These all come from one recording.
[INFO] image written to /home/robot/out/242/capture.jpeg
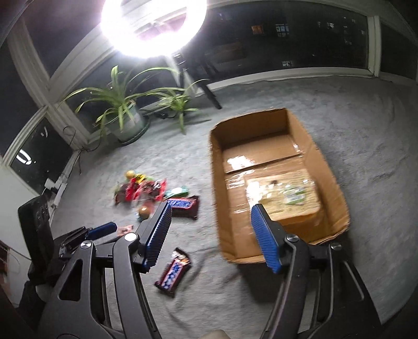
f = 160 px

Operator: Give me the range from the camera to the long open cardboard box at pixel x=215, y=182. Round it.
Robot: about 24 cm
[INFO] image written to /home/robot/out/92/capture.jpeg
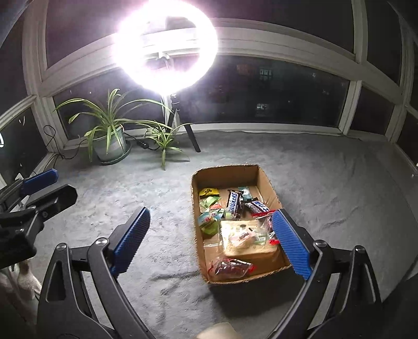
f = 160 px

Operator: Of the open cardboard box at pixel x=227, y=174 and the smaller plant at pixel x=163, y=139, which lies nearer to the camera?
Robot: the open cardboard box
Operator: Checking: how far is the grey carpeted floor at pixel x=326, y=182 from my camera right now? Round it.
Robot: about 41 cm
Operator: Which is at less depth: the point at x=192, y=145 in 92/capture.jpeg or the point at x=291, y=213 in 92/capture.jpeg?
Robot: the point at x=291, y=213 in 92/capture.jpeg
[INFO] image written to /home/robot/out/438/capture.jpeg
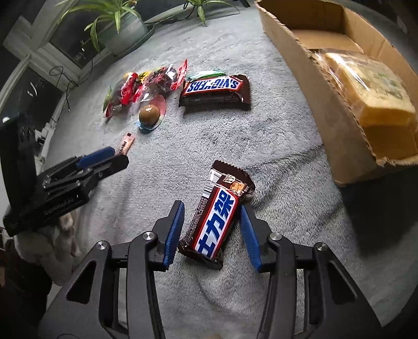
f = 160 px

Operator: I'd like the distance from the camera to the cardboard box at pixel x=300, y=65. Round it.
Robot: about 10 cm
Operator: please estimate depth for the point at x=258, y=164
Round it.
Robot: about 13 cm
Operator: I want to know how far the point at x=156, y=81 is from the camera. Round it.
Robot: about 18 cm
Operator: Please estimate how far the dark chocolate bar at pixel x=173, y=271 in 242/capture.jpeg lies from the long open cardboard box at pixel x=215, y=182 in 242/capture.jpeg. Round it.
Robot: about 16 cm
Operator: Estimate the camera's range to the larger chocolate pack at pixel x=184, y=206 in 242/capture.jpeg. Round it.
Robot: about 28 cm
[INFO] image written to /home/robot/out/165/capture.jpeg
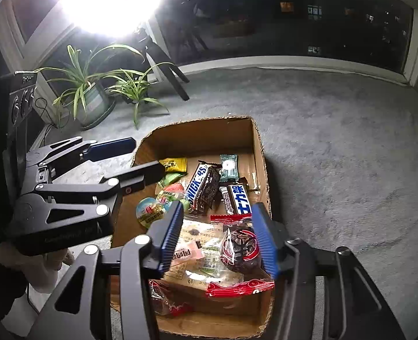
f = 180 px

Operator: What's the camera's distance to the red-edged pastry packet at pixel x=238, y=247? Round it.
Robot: about 14 cm
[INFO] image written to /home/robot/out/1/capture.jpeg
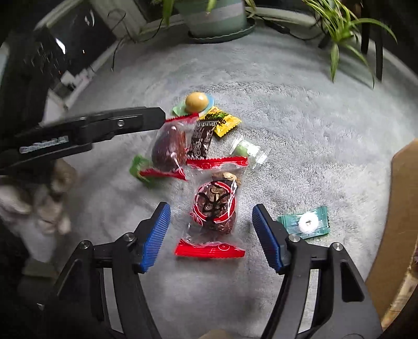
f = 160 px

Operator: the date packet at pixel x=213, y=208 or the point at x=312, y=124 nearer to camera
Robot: the date packet at pixel x=213, y=208
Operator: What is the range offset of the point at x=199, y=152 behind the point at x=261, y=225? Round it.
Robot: about 6 cm
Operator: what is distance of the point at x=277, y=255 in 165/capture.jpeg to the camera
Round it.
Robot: about 7 cm
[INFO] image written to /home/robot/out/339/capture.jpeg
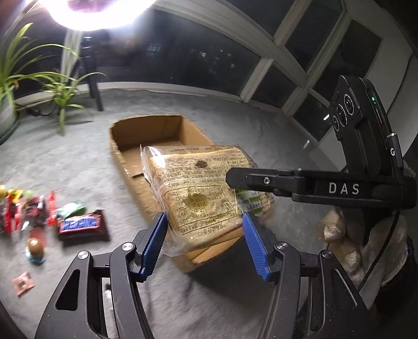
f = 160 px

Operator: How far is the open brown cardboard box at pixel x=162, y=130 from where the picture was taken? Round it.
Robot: about 33 cm
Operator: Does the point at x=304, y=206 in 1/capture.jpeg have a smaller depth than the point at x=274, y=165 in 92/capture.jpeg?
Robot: yes
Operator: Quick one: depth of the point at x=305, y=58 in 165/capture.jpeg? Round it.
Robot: about 38 cm
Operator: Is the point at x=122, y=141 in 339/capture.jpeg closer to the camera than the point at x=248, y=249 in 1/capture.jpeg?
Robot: no
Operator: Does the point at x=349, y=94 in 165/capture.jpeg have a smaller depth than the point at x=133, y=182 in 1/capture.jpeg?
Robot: no
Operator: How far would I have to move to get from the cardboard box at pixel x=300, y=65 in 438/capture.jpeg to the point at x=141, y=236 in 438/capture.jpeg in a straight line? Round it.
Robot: about 17 cm
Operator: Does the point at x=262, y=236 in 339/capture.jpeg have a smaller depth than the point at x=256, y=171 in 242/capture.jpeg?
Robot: yes
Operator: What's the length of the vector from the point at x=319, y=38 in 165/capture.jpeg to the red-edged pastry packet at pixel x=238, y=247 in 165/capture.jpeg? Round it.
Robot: about 54 cm
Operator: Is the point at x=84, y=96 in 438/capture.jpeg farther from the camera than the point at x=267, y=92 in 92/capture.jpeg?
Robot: no
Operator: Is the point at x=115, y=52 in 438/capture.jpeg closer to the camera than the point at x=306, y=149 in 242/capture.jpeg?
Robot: no
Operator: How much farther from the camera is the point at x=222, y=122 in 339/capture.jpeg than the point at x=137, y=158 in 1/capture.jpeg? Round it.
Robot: 36 cm
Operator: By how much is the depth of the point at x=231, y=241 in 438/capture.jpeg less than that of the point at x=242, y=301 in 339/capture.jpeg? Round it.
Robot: 6 cm
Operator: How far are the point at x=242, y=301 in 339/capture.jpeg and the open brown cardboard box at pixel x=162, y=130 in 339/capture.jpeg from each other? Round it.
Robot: about 35 cm
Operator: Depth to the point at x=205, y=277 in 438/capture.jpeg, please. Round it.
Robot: about 12 cm
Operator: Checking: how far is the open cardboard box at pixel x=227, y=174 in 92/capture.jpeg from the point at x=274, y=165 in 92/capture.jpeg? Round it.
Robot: about 18 cm
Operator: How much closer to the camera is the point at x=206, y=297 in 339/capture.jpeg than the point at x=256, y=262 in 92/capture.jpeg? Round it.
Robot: 8 cm
